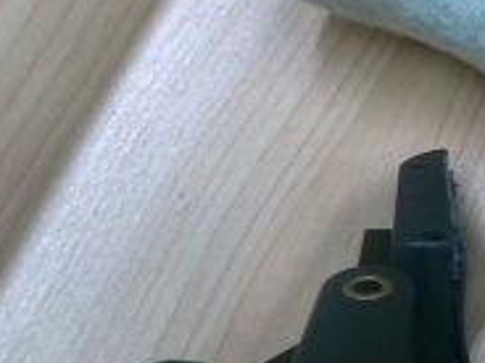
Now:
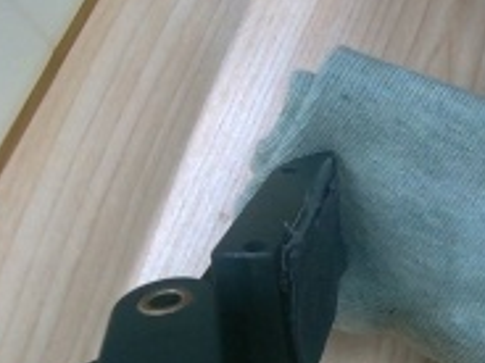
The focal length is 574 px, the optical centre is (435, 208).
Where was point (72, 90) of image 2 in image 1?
out of view
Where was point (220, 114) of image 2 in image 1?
out of view
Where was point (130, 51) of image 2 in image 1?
out of view
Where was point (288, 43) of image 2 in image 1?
out of view
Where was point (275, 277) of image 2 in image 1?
on the gripper
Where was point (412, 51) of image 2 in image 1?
out of view
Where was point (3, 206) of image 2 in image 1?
out of view
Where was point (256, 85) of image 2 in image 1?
out of view
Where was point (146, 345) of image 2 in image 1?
on the gripper
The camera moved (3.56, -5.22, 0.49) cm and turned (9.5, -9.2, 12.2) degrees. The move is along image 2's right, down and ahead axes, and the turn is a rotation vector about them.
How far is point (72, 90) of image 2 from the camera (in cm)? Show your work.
Match in image 1: out of view, so can't triangulate
Depth: about 14.8 cm
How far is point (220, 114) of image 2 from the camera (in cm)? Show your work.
Match in image 1: out of view, so can't triangulate
Depth: about 14.4 cm
